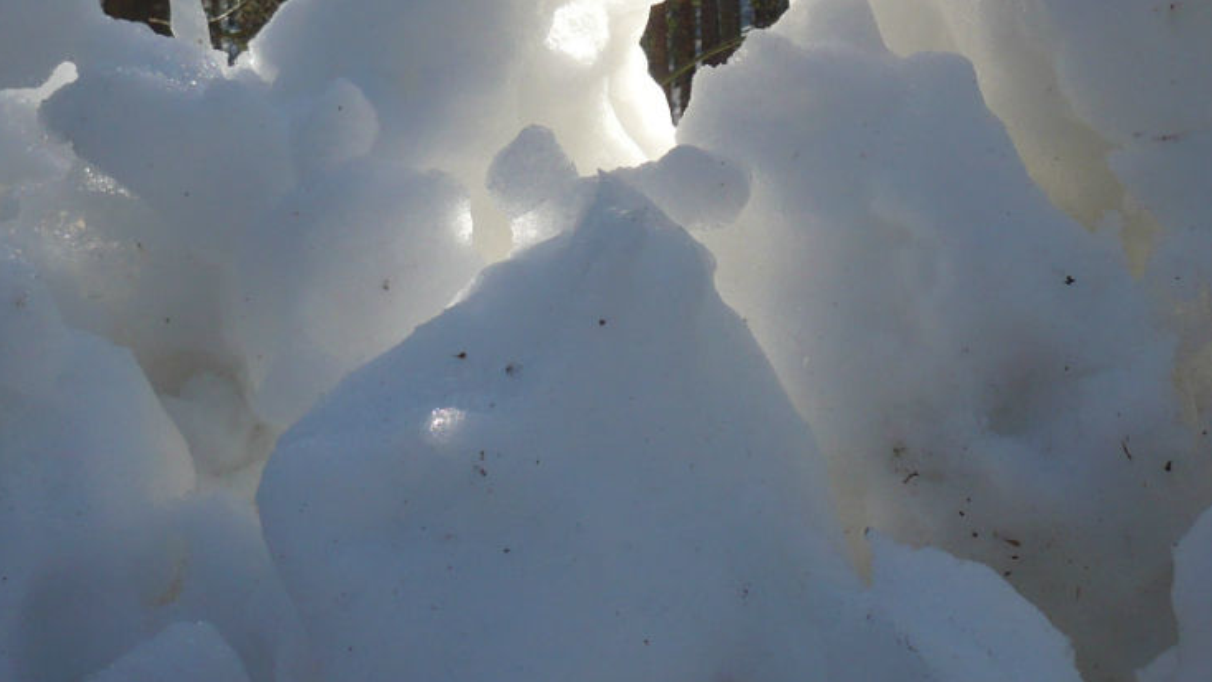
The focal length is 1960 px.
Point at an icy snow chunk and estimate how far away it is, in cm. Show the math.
Location: (951, 326)
Opposite edges: (762, 33), (1159, 643)
Size in the image = sqrt((1159 - 762)^2 + (643 - 33)^2) = 728 px
Physical size ≈ 40.0 cm
Depth = focal length * physical size / size in the image = 1960 * 40.0 / 728 = 107.7 cm
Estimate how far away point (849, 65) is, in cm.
109.5
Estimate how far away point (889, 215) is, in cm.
108.3
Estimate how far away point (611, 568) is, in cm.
103.5
